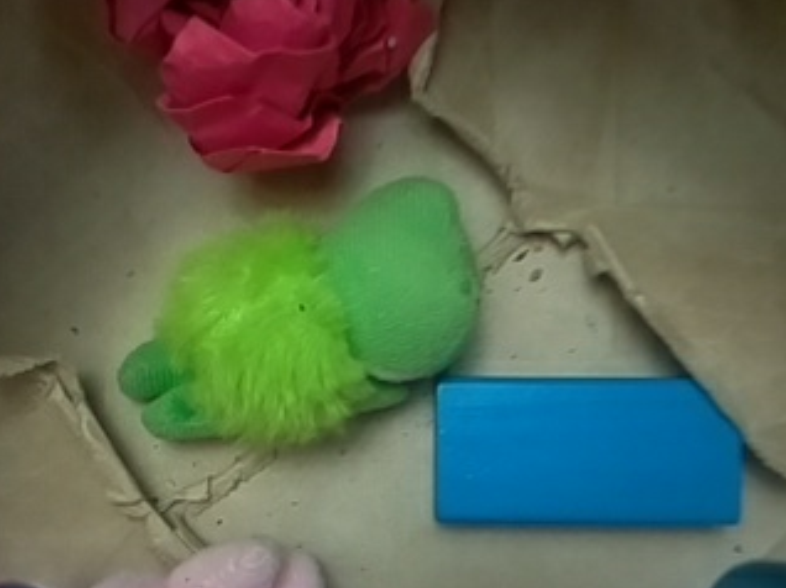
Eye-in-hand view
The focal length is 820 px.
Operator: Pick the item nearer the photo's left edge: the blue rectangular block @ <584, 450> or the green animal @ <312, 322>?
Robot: The green animal
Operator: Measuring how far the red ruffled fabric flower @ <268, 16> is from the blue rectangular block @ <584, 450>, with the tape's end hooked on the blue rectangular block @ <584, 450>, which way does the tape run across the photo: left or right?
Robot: Left
